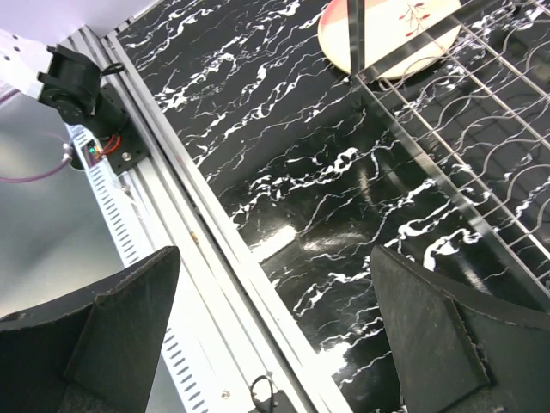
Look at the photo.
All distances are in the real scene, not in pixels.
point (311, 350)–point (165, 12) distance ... 69 cm
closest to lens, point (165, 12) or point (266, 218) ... Point (266, 218)
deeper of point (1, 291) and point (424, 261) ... Point (1, 291)
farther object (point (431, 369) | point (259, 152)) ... Point (259, 152)
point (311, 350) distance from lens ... 40 cm
